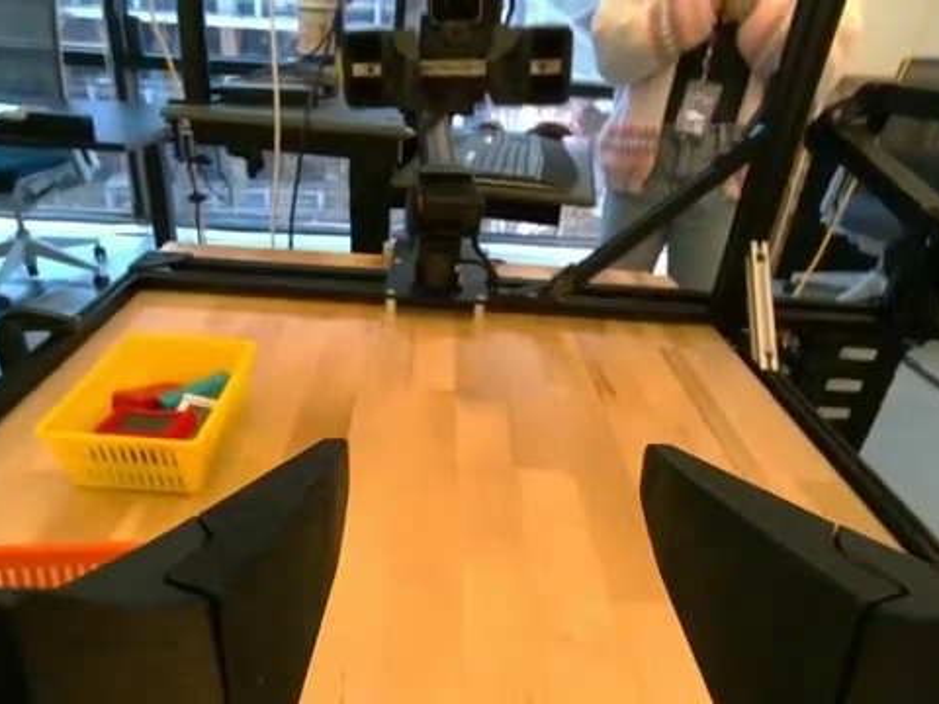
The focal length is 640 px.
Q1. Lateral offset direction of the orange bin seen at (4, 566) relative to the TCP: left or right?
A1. From what I can see, left.

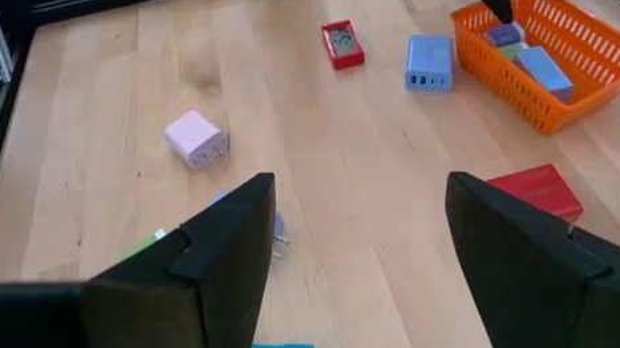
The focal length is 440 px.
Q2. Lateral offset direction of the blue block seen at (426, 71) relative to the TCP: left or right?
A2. From what I can see, right.

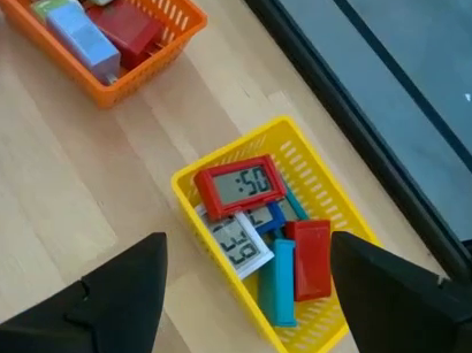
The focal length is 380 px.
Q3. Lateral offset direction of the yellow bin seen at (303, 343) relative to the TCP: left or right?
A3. From what I can see, right.

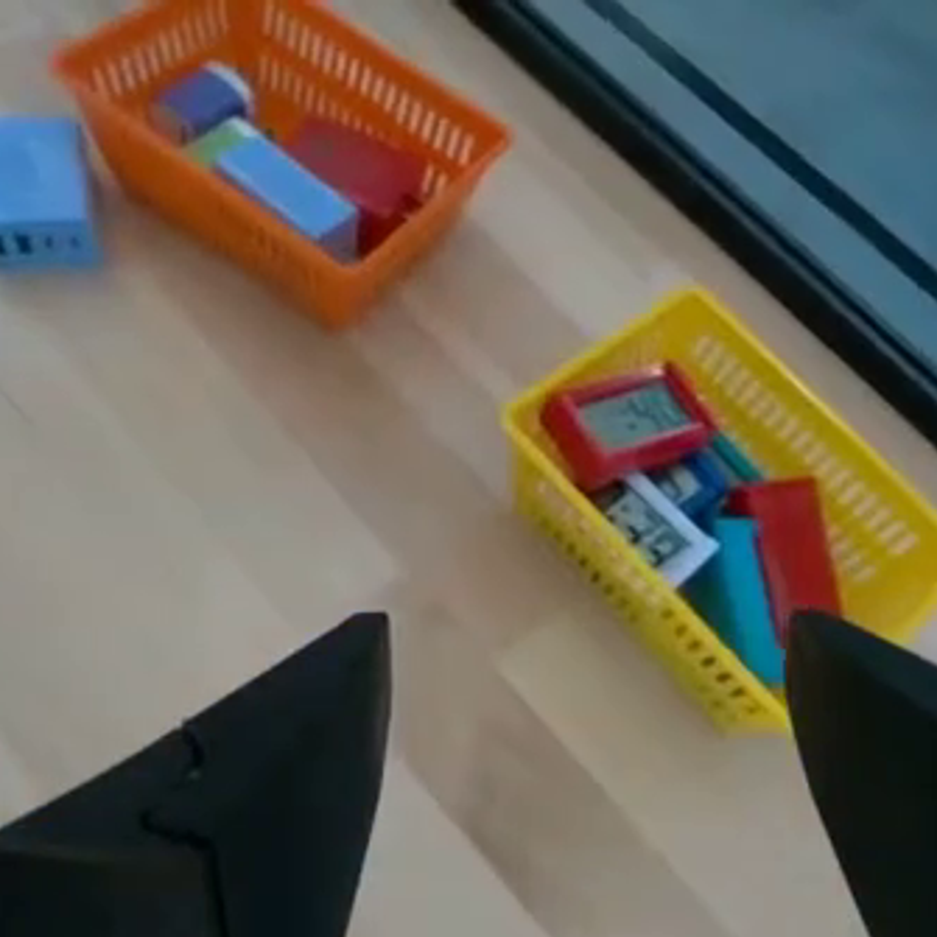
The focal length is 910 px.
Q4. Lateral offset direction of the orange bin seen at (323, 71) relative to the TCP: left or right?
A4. From what I can see, left.

